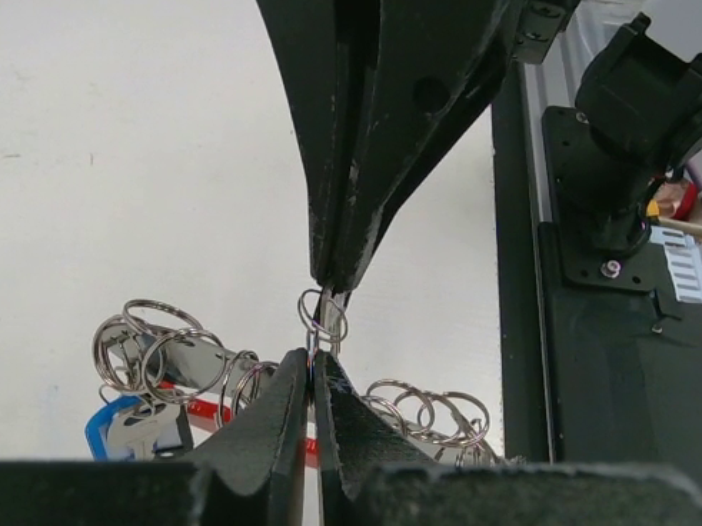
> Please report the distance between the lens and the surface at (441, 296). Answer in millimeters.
428
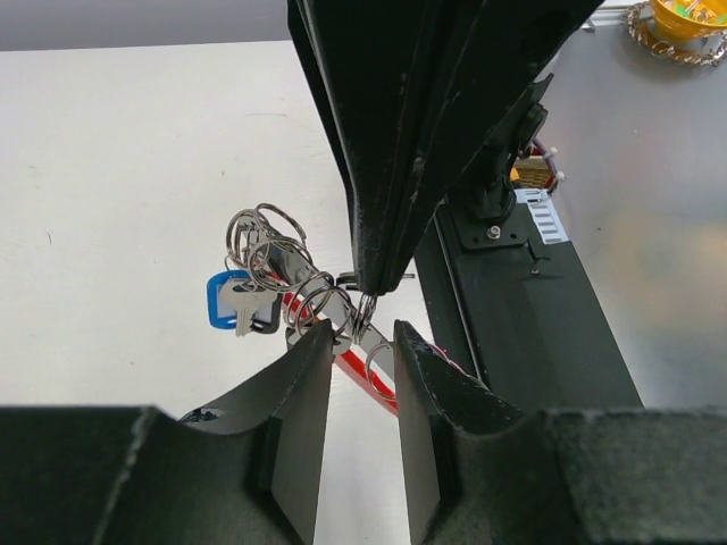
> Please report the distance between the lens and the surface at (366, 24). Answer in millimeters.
70
